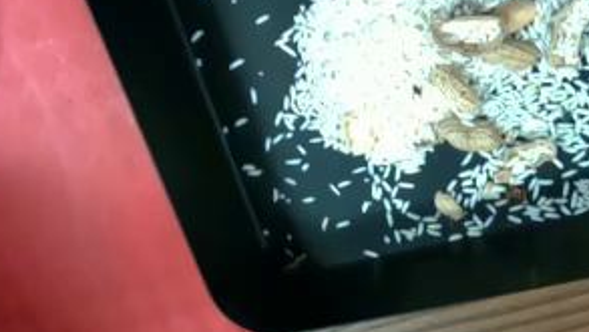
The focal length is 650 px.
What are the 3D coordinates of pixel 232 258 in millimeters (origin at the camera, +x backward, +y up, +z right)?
(-284, -39, -25)

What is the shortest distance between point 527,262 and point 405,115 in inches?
3.00

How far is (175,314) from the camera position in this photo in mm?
328

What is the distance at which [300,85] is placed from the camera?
273mm

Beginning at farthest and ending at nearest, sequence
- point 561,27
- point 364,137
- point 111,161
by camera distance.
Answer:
1. point 111,161
2. point 364,137
3. point 561,27

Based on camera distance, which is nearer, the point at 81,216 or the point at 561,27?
the point at 561,27

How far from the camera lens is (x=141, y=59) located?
26.4cm

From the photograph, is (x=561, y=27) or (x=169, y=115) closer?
(x=561, y=27)

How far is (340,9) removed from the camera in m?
0.26

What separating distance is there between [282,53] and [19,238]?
16.6 cm

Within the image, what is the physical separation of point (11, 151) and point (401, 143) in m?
0.18

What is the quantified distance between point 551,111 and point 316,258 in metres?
0.12

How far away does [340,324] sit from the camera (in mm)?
257

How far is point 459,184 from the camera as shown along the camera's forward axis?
0.862 ft

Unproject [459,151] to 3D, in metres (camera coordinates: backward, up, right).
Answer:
(-0.258, 0.006, 0.067)

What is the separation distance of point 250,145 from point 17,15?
113 millimetres

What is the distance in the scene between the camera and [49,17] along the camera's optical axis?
30.0 centimetres

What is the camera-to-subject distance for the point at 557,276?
9.09 inches

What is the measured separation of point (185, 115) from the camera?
0.911 ft

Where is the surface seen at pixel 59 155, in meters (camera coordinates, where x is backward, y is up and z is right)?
(-0.320, 0.004, -0.104)

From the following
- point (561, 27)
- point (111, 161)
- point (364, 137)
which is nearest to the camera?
point (561, 27)

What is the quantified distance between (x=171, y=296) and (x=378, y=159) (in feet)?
0.41
